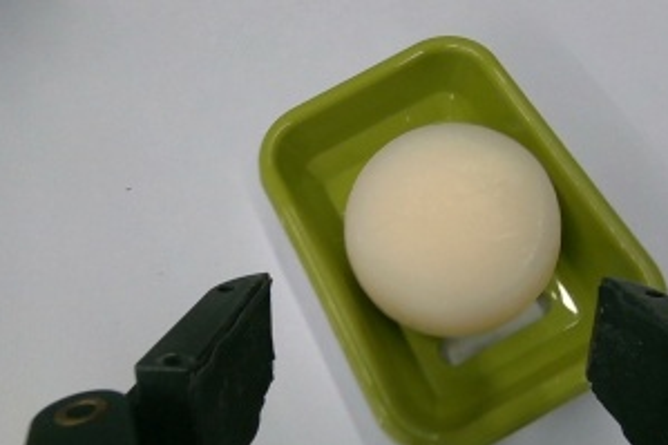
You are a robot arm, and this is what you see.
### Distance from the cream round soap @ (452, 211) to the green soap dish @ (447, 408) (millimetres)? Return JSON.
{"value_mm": 63}

